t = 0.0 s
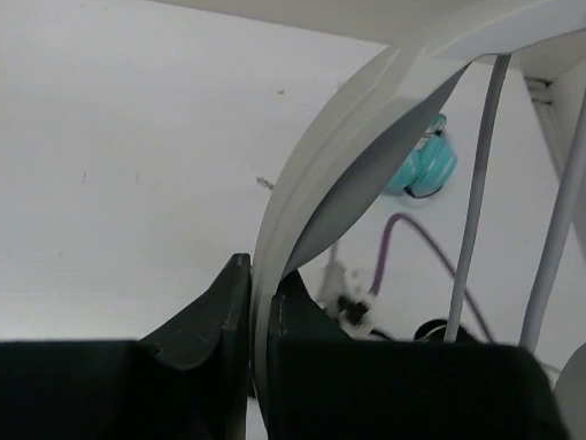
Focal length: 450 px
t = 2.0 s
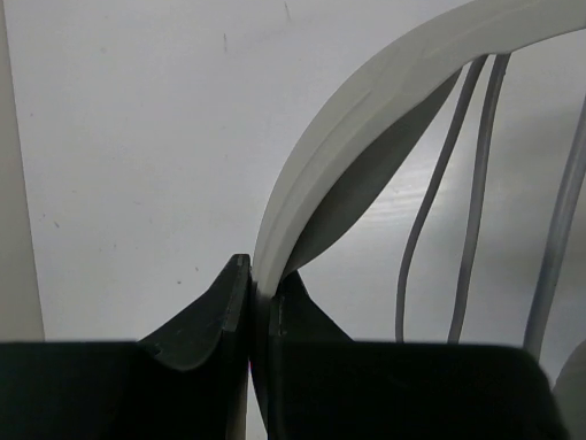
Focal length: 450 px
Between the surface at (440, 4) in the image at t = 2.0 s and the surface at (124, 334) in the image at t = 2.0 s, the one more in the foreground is the surface at (440, 4) in the image at t = 2.0 s.
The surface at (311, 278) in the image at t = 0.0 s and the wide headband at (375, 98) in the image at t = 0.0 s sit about 51.5 centimeters from each other.
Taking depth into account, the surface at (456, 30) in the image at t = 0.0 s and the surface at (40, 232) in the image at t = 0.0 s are 53.8 centimeters apart.
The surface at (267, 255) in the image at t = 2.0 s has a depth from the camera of 10.8 centimeters.
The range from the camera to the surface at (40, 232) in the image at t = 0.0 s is 51.6 centimeters.
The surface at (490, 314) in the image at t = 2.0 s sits 32.1 centimeters from the camera.
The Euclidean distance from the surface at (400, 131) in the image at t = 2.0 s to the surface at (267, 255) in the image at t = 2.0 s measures 4.4 centimeters.
